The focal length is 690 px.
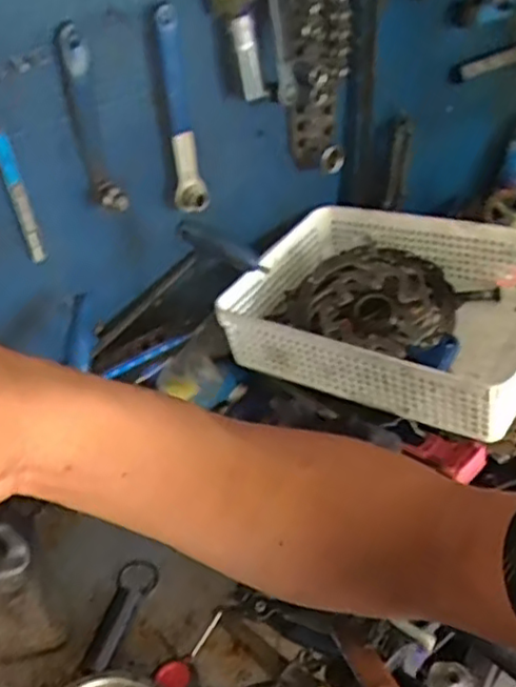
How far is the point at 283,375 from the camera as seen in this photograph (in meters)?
0.76

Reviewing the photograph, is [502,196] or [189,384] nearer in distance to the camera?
[189,384]

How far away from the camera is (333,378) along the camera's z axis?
71.6cm

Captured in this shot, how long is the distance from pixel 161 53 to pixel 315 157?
25.3 centimetres

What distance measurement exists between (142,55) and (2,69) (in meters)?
0.13

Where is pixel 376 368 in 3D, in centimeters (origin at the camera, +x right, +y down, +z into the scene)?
(11.3, 2.4, 66.4)

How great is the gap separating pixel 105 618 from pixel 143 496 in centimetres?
43.7

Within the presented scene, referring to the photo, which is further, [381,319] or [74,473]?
[381,319]

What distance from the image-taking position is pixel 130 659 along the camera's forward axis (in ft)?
2.06

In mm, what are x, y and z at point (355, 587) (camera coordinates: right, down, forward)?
(48, 120, 335)

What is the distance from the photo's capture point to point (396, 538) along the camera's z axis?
0.32m

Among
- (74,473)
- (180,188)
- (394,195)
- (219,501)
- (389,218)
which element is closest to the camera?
(74,473)

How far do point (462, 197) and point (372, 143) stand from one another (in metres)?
0.25

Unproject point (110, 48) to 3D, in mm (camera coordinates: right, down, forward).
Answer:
(-131, -261, 627)

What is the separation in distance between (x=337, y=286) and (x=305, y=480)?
50.1cm

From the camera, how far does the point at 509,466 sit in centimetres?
68.6

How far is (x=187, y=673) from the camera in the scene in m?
0.59

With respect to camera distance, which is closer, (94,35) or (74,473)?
(74,473)

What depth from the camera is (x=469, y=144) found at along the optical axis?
1037 mm

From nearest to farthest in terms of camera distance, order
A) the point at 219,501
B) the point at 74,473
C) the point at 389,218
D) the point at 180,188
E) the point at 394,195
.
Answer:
the point at 74,473
the point at 219,501
the point at 180,188
the point at 389,218
the point at 394,195

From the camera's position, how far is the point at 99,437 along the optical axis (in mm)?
244

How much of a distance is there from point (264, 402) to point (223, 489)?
1.851ft

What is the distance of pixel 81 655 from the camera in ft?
2.07
